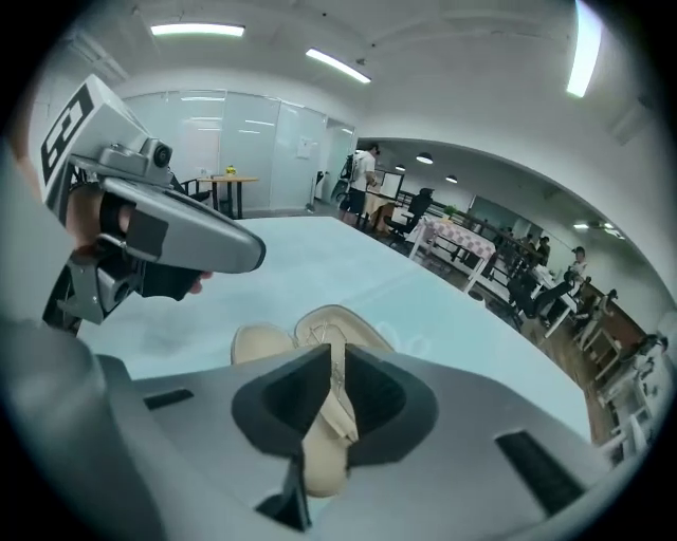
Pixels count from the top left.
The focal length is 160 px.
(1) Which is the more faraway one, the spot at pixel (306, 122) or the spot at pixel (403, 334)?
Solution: spot at pixel (306, 122)
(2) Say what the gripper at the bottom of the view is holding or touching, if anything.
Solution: Its dark fingertips appear to be at the strap of a beige shoe or sandal.
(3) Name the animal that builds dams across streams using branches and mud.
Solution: The beaver builds dams across streams.
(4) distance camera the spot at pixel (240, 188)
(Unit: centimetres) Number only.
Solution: 212
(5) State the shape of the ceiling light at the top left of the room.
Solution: It is a long, thin rectangle.
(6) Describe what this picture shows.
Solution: A fisheye view from a gripper shows a pale blue table with beige footwear on it, another handheld gripper device at the left, and a bright office-like room with several people in the background.
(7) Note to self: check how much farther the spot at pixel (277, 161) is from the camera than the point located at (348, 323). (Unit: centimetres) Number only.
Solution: 262
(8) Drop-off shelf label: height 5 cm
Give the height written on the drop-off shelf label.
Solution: The label gives a height of 5 cm.
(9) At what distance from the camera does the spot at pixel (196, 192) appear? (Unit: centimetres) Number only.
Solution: 204
